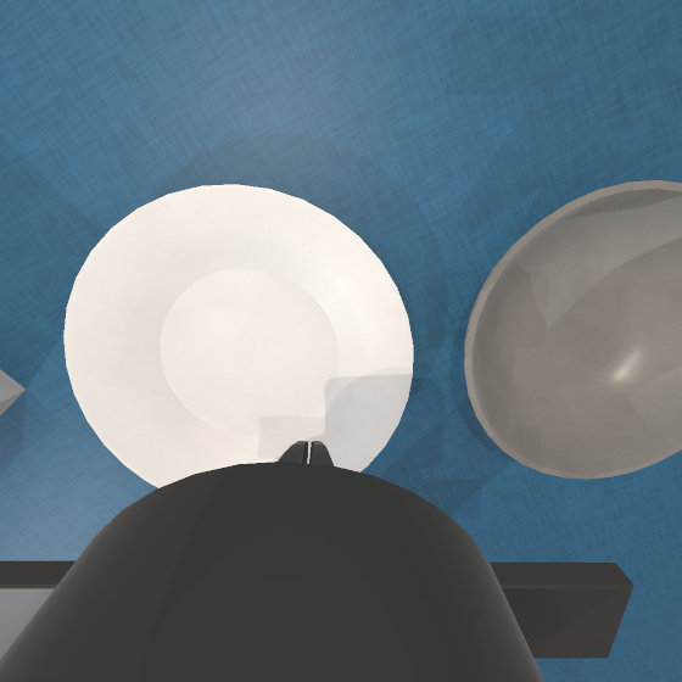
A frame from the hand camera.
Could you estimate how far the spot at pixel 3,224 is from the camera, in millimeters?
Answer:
Approx. 173 millimeters.
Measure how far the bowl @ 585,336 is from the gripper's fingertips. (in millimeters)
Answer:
Approx. 161 millimeters.
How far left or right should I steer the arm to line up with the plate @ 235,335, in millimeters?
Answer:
42 millimeters left.
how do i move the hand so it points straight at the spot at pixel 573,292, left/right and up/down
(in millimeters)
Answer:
132 millimeters right, 43 millimeters up.
